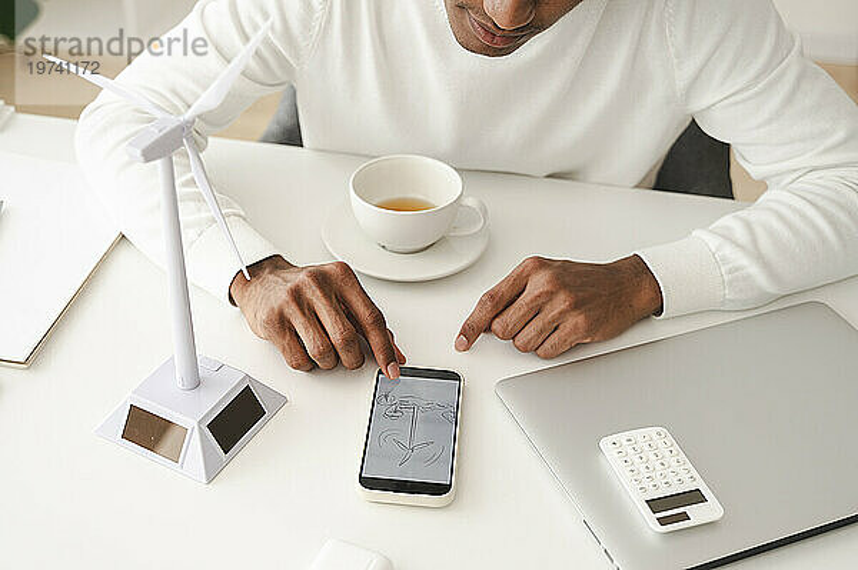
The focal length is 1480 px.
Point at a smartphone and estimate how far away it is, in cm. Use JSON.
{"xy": [412, 437], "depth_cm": 117.0}
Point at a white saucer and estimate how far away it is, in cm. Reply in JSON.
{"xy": [398, 263], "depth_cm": 135.4}
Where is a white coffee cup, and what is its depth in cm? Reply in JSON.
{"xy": [418, 187], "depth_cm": 140.7}
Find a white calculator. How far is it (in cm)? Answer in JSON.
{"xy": [661, 479], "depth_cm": 113.5}
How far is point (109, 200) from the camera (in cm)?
137.8
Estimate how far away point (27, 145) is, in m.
1.50
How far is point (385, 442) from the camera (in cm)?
116.4
